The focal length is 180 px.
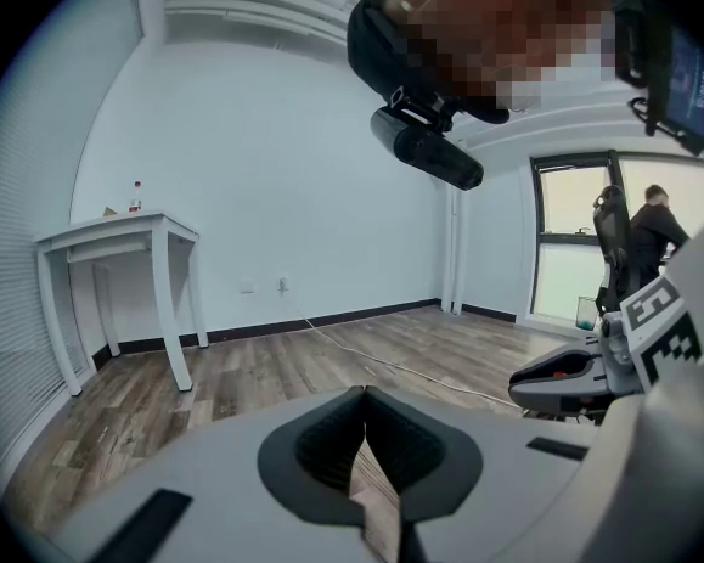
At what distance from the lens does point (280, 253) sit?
4.289 ft

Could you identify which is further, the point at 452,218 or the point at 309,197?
the point at 452,218

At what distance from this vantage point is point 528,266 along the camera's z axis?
1.324 m

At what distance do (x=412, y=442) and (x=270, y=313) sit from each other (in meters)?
1.412

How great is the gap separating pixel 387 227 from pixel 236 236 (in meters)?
1.307

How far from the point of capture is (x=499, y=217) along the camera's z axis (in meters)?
1.517

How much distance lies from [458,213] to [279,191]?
1.809 metres

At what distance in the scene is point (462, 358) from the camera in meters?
0.913

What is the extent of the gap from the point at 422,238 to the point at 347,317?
1253 mm

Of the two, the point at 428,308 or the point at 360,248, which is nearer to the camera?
the point at 360,248

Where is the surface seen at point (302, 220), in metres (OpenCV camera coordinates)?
(-0.381, -0.466, 1.358)

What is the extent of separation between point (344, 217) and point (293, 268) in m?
0.606

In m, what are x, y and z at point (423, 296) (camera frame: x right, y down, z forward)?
(0.869, 0.173, 2.122)

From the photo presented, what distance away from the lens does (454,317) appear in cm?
169.7

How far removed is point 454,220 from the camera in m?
1.836

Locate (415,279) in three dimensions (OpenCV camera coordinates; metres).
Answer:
(0.720, -0.032, 2.022)

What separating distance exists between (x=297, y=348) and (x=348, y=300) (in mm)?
667

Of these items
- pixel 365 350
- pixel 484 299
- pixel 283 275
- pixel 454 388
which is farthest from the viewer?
pixel 484 299

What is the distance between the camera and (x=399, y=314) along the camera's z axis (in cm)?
186.1

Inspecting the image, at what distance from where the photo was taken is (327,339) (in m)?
1.233

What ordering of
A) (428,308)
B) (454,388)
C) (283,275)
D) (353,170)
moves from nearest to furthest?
(454,388)
(283,275)
(353,170)
(428,308)

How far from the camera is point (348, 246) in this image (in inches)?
61.83

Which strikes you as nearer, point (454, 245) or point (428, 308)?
point (454, 245)
